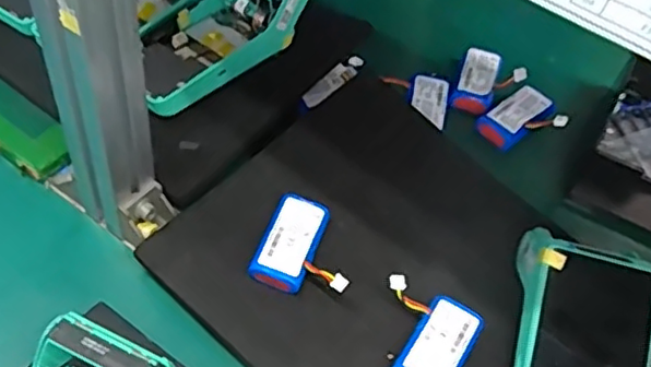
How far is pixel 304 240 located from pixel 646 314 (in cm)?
22.1

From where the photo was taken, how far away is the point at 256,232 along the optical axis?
0.470 metres

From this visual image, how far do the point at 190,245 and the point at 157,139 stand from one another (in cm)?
10.0

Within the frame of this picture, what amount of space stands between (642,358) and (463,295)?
11.8 cm

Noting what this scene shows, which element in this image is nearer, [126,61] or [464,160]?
[126,61]

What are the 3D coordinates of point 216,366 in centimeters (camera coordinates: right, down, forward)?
(-7.5, 12.5, 43.8)

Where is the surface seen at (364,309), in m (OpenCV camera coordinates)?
(0.026, 0.087, 0.449)

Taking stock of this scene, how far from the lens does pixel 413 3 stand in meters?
0.752

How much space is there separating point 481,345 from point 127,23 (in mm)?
300

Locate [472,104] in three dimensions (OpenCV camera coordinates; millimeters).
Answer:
(126, -66, 600)

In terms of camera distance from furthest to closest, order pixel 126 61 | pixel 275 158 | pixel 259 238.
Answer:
1. pixel 275 158
2. pixel 259 238
3. pixel 126 61

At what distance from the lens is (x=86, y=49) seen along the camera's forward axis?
365 mm

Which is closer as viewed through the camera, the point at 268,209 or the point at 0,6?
the point at 268,209

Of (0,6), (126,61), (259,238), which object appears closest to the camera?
(126,61)

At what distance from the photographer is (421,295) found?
0.461 metres

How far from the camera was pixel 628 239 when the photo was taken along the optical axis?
0.557 m

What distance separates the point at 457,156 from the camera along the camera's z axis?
55.3 centimetres

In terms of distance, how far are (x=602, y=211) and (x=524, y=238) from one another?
0.119 meters

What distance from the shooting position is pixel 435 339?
42.5cm

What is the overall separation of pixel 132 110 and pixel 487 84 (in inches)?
12.87

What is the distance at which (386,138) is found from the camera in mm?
550

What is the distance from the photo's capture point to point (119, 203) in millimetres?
461
